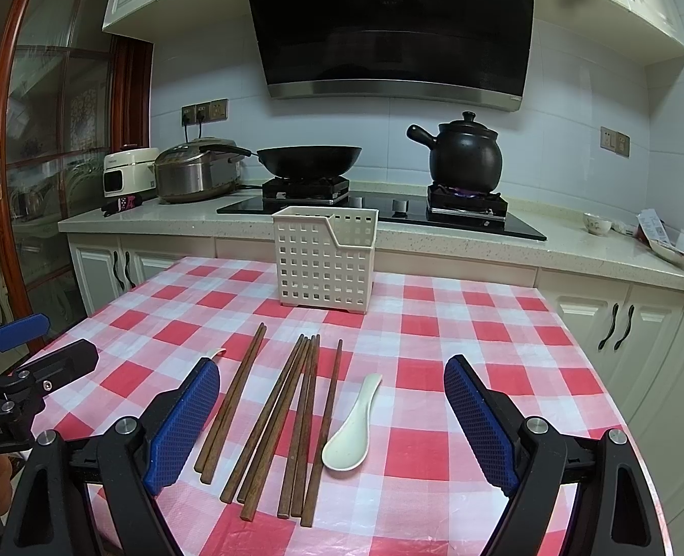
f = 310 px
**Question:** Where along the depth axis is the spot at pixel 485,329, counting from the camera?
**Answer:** 17.0in

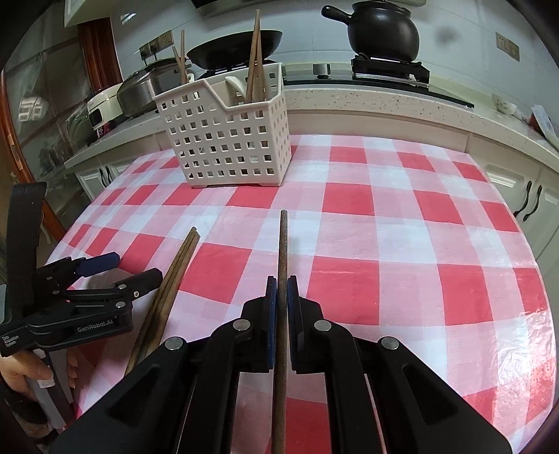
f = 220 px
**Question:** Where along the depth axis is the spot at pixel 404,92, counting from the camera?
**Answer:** 11.4in

